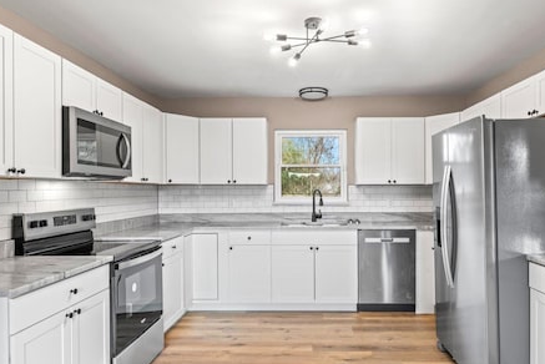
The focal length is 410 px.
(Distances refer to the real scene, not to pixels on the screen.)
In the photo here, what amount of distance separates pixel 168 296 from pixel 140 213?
4.17ft

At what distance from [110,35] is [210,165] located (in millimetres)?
1907

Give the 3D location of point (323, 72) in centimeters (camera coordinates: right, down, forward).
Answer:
(51, -107, 407)

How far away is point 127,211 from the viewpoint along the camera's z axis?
4382 mm

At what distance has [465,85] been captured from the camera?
445cm

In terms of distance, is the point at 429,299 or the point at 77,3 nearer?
the point at 77,3

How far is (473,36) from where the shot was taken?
305 cm

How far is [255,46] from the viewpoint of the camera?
11.0 ft

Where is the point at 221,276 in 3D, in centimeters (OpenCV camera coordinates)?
(-53, 100, 439)

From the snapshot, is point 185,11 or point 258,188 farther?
point 258,188

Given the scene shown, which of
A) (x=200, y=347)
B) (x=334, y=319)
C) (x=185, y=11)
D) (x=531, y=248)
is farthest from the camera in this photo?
(x=334, y=319)

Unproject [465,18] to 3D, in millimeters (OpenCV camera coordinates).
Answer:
(1299, -1097, 2717)

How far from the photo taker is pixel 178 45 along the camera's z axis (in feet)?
11.1

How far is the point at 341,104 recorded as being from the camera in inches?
198

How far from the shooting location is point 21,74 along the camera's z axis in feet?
7.48

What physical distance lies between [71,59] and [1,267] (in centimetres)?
188

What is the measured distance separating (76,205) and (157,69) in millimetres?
1467

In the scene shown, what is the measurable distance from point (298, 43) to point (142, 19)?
1155mm

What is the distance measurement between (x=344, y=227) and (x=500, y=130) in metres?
2.17

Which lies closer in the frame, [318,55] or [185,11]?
[185,11]

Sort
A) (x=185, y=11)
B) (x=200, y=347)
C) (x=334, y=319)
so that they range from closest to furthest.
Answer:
(x=185, y=11) → (x=200, y=347) → (x=334, y=319)

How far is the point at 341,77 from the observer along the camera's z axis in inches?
167

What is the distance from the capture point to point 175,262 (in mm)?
3913
